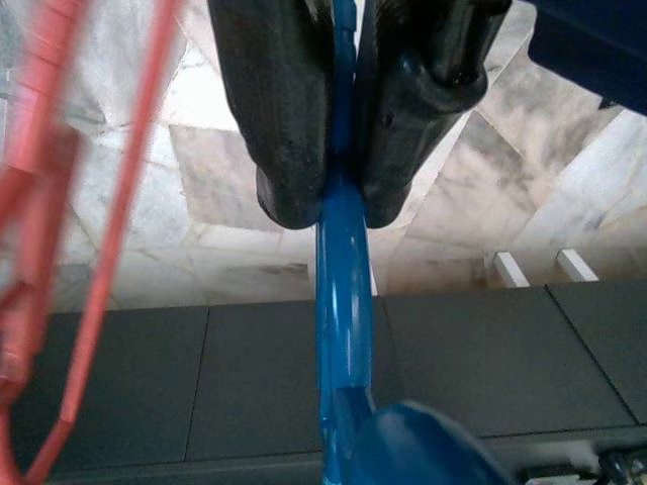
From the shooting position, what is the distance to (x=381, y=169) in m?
0.07

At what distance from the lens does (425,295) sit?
2.901 ft

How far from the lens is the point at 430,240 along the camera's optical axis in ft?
3.53

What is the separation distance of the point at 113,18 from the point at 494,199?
894 millimetres

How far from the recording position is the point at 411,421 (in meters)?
0.06

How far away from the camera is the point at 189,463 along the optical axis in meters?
0.60

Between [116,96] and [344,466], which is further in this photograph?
[116,96]

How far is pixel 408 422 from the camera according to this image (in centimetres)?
6.4

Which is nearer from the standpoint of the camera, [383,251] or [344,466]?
[344,466]

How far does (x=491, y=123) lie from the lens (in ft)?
2.85

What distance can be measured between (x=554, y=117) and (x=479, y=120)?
16.7 cm

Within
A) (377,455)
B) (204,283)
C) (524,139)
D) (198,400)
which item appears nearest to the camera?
(377,455)

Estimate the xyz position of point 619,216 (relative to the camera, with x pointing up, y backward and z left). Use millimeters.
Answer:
(86, -1066, -793)

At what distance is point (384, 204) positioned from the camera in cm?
8.6

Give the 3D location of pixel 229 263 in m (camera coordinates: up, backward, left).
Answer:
(-0.039, -1.075, 0.253)

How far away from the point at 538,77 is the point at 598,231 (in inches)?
20.94

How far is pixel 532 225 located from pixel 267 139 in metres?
1.15

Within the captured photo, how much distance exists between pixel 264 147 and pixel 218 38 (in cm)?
1.7

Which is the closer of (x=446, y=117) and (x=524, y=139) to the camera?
(x=446, y=117)

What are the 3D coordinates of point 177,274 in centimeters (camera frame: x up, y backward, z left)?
(-7.0, -108.7, 40.0)

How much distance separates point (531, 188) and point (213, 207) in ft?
2.55

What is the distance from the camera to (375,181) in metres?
0.08

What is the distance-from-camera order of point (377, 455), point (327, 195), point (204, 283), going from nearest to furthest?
1. point (377, 455)
2. point (327, 195)
3. point (204, 283)
